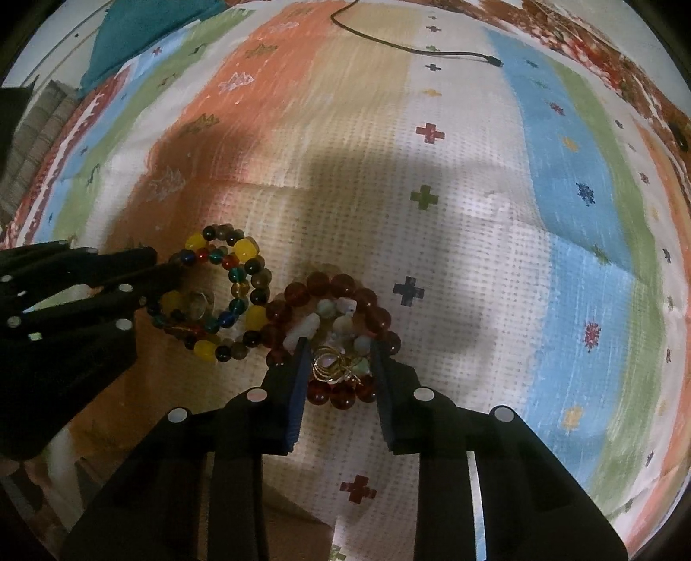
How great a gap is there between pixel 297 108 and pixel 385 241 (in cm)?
13.2

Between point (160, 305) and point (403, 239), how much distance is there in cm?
15.2

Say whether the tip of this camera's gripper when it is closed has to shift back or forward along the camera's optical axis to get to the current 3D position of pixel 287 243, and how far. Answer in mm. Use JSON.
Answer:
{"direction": "forward", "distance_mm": 19}

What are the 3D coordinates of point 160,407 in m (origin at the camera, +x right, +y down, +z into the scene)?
(-0.118, 0.080, 0.126)

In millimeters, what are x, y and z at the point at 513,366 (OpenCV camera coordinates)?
(94, 47, 121)

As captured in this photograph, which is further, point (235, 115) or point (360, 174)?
point (235, 115)

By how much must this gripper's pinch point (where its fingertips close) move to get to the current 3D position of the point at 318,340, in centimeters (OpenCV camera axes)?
(-1.5, -0.7, 0.4)

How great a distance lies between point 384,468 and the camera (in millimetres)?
114

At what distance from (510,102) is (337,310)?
0.243m

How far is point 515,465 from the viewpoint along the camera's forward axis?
0.045 meters

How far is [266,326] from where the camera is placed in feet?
0.444

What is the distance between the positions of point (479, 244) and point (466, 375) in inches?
2.88

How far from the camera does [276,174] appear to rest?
0.160 meters

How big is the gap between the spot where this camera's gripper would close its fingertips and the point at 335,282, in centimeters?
3.8

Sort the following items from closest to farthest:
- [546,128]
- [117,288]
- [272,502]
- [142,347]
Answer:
[117,288] → [272,502] → [142,347] → [546,128]

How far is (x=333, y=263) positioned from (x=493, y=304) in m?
0.092

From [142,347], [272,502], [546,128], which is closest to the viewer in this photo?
[272,502]

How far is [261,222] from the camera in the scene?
152mm

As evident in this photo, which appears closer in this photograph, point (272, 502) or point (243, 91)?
point (272, 502)

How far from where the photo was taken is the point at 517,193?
0.471ft

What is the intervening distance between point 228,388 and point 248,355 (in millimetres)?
24

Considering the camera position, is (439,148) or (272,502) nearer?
(272,502)

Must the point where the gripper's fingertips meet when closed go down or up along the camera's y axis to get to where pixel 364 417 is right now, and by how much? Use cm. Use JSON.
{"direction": "down", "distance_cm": 3.2}

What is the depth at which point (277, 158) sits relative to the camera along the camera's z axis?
0.536ft

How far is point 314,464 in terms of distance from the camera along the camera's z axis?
11.8 centimetres

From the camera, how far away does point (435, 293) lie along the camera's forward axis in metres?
0.135

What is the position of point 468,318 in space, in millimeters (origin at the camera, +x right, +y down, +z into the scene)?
(66, 19, 130)
